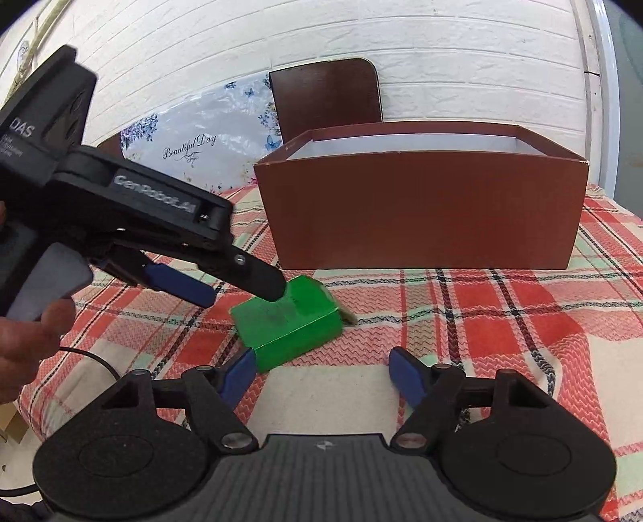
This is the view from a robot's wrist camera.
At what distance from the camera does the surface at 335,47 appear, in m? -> 0.454
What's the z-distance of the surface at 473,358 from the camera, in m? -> 0.149
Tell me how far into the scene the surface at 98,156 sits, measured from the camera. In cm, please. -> 7.9
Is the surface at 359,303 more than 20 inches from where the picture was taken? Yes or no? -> no
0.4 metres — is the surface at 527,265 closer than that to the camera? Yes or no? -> yes
